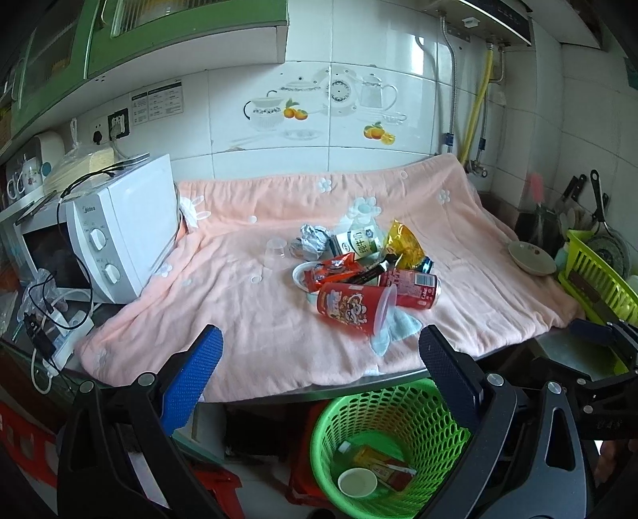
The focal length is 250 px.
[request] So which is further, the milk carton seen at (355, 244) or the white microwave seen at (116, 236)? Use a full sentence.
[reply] Between the milk carton seen at (355, 244) and the white microwave seen at (116, 236), the greater distance from the camera belongs to the milk carton.
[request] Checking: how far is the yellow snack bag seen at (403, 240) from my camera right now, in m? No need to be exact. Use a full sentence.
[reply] From the lens, the yellow snack bag seen at (403, 240) is about 0.45 m away.
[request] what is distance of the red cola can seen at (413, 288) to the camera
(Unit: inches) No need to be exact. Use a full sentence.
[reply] The camera is separated from the red cola can seen at (413, 288) by 16 in.
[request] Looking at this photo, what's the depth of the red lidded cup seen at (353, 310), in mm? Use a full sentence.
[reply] Looking through the camera, the red lidded cup seen at (353, 310) is about 353 mm away.
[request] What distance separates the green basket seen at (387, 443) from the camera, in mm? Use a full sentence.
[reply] The estimated depth of the green basket seen at (387, 443) from the camera is 448 mm.
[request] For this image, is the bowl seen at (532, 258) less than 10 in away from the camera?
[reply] No
